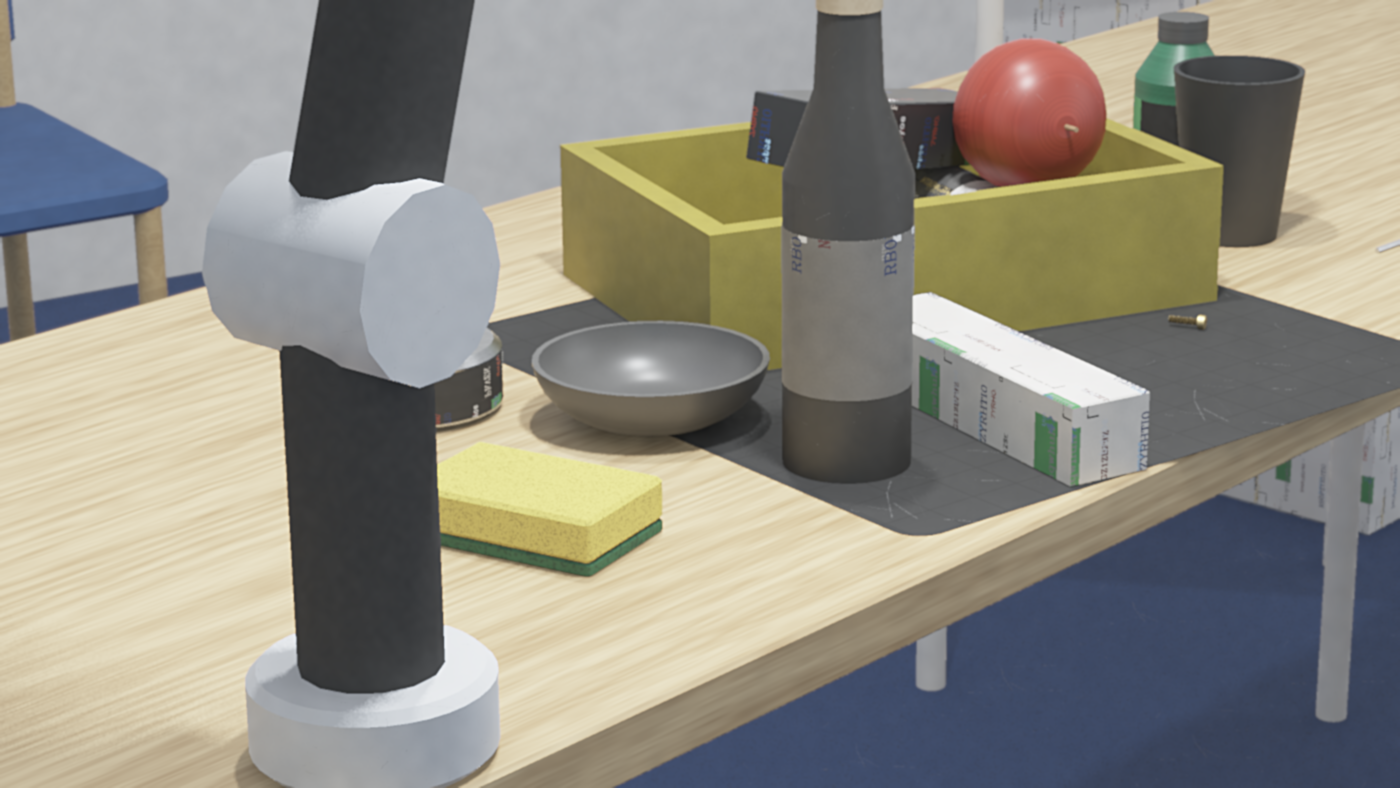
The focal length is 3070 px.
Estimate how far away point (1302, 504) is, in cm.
336.3
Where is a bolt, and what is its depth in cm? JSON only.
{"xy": [1190, 321], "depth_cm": 160.7}
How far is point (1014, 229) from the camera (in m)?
1.59
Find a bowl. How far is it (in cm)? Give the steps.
Position in the image: (650, 371)
Endpoints: (536, 378), (763, 378)
Span in pixels = 763 - 536 = 227 px
Real span: about 10.7 cm
Distance = focal length * real span / span in pixels = 3070 * 10.7 / 227 = 144.7 cm
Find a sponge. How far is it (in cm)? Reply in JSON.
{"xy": [545, 508], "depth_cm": 130.3}
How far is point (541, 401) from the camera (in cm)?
151.1
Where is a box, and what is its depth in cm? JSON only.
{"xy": [1025, 396], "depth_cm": 140.9}
